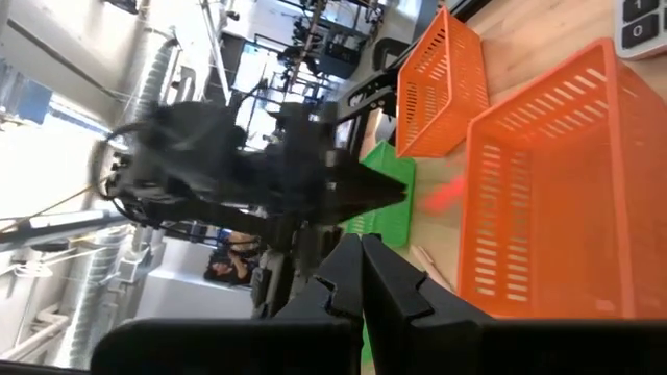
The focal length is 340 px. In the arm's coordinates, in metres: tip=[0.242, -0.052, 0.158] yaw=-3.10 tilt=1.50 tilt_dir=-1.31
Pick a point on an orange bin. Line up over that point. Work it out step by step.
Orange bin: at (564, 235)
Spot straight below the gripper: (641, 317)
Error right in the image ≈ -0.026 m
Error up in the image ≈ 0.092 m
Image right, in the arm's axes = (cos(yaw), sin(yaw)) = (cos(-3.10), sin(-3.10)) = (-0.999, -0.042)
Image up, in the arm's axes = (-sin(yaw), cos(yaw)) = (0.042, -0.999)
Move = error right · image right + error up · image up = -0.026 · (-0.999, -0.042) + 0.092 · (0.042, -0.999) = (0.030, -0.091) m
Target = tip + move = (0.242, -0.052) + (0.030, -0.091) = (0.272, -0.143) m
Distance to move = √(0.030² + (-0.091)²) = 0.096 m
Already lined up (within 0.02 m)? 0.096 ≥ 0.02, so no
